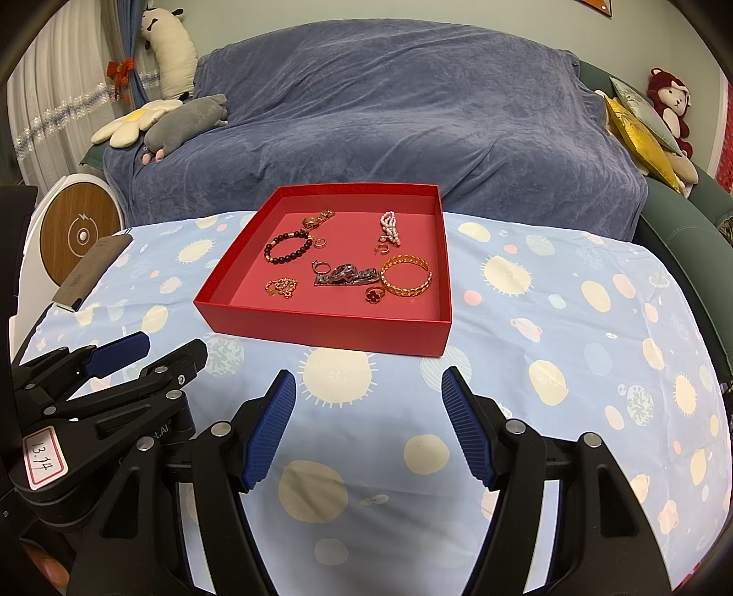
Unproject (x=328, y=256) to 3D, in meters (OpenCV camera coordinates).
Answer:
(-0.048, -0.052, 0.348)

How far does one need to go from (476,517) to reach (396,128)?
0.89 metres

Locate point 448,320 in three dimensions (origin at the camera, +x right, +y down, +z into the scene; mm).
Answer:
(64, 18, 214)

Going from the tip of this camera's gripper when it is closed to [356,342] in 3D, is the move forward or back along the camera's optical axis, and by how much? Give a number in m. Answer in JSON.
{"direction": "forward", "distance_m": 0.112}

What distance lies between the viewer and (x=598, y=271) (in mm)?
308

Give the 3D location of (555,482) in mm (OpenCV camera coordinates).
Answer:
(152, 149, 152)

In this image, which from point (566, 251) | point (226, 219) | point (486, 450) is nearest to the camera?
point (486, 450)

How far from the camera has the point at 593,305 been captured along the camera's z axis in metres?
0.27

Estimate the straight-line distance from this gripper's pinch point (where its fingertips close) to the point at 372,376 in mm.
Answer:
112

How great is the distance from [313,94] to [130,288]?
1.05m

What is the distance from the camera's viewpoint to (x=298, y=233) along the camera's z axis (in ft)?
1.23

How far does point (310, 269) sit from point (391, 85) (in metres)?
1.00

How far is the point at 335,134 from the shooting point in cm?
74.7

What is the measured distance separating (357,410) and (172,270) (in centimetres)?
34.4

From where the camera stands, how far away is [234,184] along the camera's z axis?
0.82m

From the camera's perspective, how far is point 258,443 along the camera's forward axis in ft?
0.23

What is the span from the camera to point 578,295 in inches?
11.15

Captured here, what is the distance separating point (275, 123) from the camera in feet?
3.01

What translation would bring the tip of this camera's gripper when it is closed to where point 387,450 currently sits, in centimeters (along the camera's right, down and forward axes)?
(1.5, 7.9, 6.3)

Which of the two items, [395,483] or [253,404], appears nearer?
[253,404]

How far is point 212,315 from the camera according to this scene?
0.815 ft

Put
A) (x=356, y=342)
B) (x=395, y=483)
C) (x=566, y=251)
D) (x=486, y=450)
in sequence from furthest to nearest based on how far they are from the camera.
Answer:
(x=566, y=251) → (x=356, y=342) → (x=395, y=483) → (x=486, y=450)

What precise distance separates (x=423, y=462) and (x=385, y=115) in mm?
994

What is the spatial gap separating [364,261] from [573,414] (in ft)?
0.93

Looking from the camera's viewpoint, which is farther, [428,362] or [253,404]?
[428,362]

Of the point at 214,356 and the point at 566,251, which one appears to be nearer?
the point at 214,356

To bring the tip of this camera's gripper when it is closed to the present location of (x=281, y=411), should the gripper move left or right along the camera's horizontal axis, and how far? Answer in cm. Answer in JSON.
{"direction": "left", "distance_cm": 3.3}
